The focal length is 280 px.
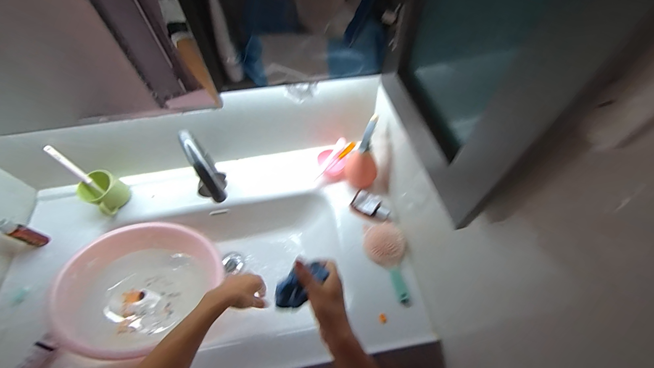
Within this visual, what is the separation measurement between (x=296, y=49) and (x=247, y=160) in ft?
1.337

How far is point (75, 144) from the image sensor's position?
684 mm

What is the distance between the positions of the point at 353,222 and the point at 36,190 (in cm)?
87.9

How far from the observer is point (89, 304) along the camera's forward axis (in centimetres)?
64.4

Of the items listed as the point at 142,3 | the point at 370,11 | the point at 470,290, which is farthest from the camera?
the point at 142,3

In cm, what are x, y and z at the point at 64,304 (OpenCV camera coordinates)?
(-58.1, 26.7, 61.4)

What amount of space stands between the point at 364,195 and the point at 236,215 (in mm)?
352

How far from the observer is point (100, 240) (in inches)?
25.10

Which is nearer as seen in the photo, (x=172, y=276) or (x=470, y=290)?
(x=470, y=290)

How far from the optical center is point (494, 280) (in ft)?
1.816

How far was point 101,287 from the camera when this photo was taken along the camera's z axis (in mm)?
659

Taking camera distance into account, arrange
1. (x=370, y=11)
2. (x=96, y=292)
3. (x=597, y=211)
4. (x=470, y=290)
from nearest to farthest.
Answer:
(x=370, y=11)
(x=597, y=211)
(x=470, y=290)
(x=96, y=292)

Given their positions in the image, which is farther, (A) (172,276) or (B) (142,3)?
(B) (142,3)

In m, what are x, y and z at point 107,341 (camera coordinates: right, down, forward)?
(-0.495, 0.355, 0.624)

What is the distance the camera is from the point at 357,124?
0.713 m

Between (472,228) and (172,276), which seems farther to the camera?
(172,276)

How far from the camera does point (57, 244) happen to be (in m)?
0.698

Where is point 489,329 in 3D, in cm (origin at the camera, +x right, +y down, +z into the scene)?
(30.8, 27.5, 52.3)

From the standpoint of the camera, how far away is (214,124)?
0.680 meters

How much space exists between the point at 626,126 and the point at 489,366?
0.496 meters

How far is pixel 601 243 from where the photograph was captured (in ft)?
1.518

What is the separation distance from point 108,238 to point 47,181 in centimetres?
31.2

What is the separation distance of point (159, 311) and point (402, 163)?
69.6cm
